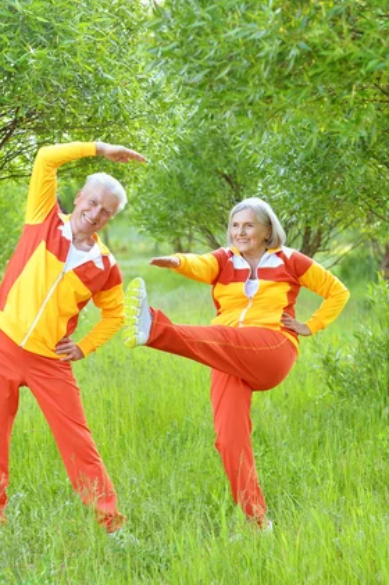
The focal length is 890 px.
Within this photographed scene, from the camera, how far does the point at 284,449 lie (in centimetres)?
662

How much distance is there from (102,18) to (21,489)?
3.21 m

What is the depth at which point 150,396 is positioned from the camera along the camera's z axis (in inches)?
327

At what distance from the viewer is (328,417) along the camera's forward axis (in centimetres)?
754

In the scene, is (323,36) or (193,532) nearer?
(323,36)

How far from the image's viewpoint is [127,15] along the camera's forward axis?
20.0 feet

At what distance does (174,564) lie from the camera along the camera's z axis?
465cm

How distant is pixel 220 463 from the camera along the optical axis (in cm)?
651

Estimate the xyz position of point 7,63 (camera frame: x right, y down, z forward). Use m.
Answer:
(-1.13, -1.39, 5.40)

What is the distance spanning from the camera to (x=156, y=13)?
15.4 feet

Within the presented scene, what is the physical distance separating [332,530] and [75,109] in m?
3.14

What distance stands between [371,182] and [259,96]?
3629 millimetres

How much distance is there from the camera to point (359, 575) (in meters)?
4.48

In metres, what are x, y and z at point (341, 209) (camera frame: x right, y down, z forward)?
(1.39, -0.79, 8.46)

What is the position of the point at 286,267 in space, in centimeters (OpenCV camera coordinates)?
(58, -16, 556)

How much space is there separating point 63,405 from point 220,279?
1.26 meters

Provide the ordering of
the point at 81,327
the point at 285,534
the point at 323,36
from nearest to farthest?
the point at 323,36
the point at 285,534
the point at 81,327

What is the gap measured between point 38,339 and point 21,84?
1559 mm

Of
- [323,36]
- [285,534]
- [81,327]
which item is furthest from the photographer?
[81,327]

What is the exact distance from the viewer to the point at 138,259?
33.2m

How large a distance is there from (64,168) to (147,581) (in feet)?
10.3

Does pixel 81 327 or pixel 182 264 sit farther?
pixel 81 327

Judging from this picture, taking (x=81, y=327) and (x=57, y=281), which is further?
(x=81, y=327)
